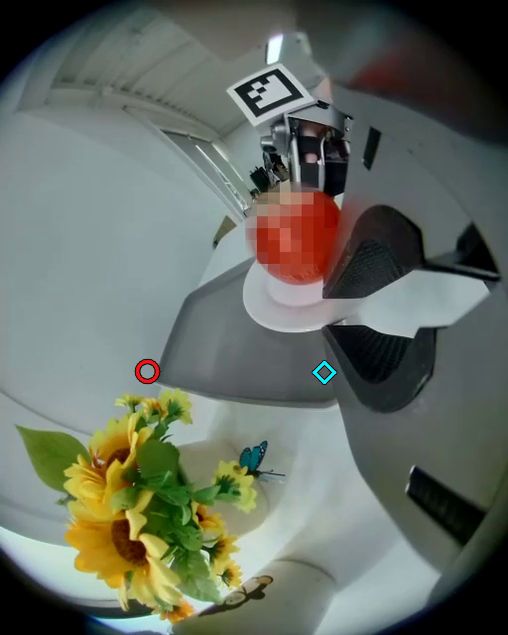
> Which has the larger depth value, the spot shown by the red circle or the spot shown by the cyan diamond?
The spot shown by the red circle.
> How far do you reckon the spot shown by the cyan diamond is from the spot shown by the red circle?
Roughly 0.494 metres.
